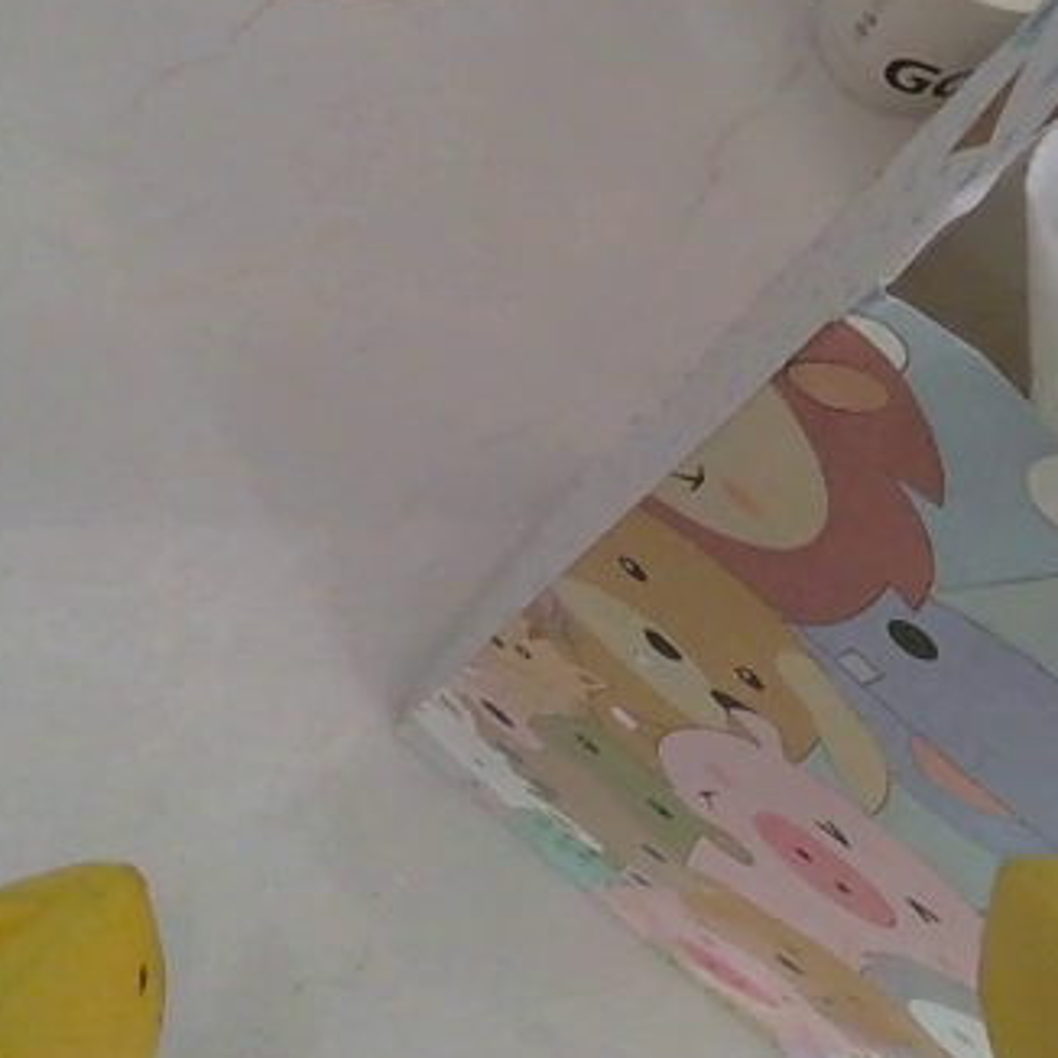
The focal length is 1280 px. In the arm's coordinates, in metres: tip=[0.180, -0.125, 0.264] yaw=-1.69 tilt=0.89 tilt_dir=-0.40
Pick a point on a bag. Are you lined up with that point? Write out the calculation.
Bag: at (874, 712)
Where the gripper would land if lowered straight down: (246, 964)
Gap right in the image ~ 0.052 m
Gap up in the image ~ 0.025 m
Image right, in the arm's axes = (cos(yaw), sin(yaw)) = (cos(-1.69), sin(-1.69)) = (-0.119, -0.993)
Image up, in the arm's axes = (-sin(yaw), cos(yaw)) = (0.993, -0.119)
Move = gap right * image right + gap up * image up = 0.052 * (-0.119, -0.993) + 0.025 * (0.993, -0.119) = (0.019, -0.055) m
Target = tip + move = (0.180, -0.125) + (0.019, -0.055) = (0.199, -0.180) m
Distance to move = sqrt(0.019**2 + (-0.055)**2) = 0.058 m
Lined up (within 0.02 m)? 0.058 >= 0.02, so no
